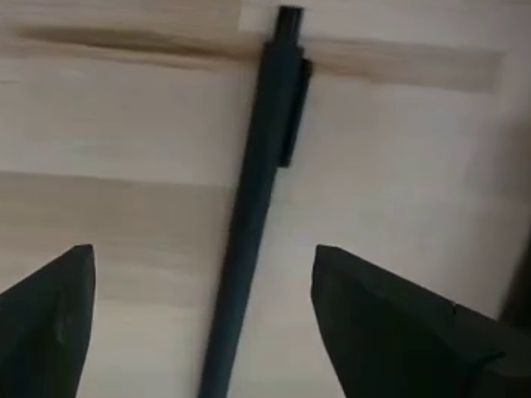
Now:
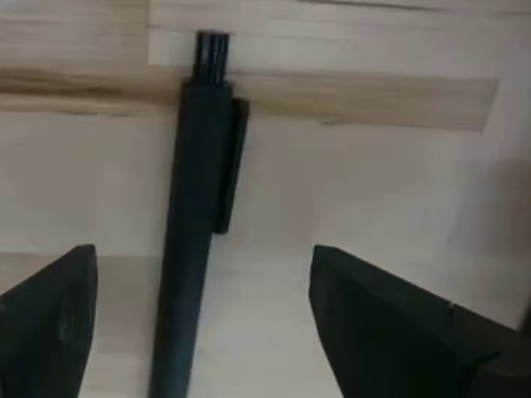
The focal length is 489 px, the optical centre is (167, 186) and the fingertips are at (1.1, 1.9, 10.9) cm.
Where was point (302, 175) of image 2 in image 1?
[351, 123]
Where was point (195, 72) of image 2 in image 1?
[275, 37]
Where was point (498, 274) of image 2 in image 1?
[503, 211]
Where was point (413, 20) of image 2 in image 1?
[441, 3]
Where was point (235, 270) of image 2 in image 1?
[294, 201]
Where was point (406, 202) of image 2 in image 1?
[430, 148]
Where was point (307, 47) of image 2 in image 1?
[360, 21]
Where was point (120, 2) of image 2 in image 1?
out of view
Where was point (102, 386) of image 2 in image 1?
[174, 301]
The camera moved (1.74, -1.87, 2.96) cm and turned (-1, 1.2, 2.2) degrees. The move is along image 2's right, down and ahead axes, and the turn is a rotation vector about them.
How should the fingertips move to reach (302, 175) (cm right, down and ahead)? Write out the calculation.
In image 1: (351, 123)
Lens distortion: small
With the camera's turn undone = (351, 123) rotated by (1, -1.2, -2.2) degrees = (337, 108)
Disparity in y = 108 - 175 = -67 px
Pixels from centre = 108 - 186 = -78 px
Depth = (focal length * move down - pixels from centre * move ahead) / disparity = (489 * (-1.87) - (-78) * 2.96) / (-67) = (-914.43 - (-230.88)) / (-67) = -683.55 / (-67) = 10.2 cm
Right of the camera = (x - centre x) * depth / focal length = (302 - 167) * 10.2 / 489 = 2.8 cm
Down from the camera = (y - centre y) * depth / focal length = (175 - 186) * 10.2 / 489 = -0.2 cm
From the fingertips = (right, down, depth) - fingertips = (2.8, -0.2, 10.2) - (1.1, 1.9, 10.9) = (1.7, -2.1, -0.7) cm
Between the fingers? no
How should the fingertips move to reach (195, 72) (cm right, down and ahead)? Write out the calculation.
In image 1: (275, 37)
Lens distortion: small
With the camera's turn undone = (275, 37) rotated by (1, -1.2, -2.2) degrees = (259, 24)
Disparity in x = 259 - 195 = 64 px
Pixels from centre = 259 - 167 = 92 px
Depth = (focal length * move right - pixels from centre * move ahead) / disparity = (489 * 1.74 - 92 * 2.96) / 64 = (850.86 - 272.32) / 64 = 578.54 / 64 = 9.0 cm
Right of the camera = (x - centre x) * depth / focal length = (195 - 167) * 9.0 / 489 = 0.5 cm
Down from the camera = (y - centre y) * depth / focal length = (72 - 186) * 9.0 / 489 = -2.1 cm
From the fingertips = (right, down, depth) - fingertips = (0.5, -2.1, 9.0) - (1.1, 1.9, 10.9) = (-0.6, -4.0, -1.9) cm
Between the fingers? no
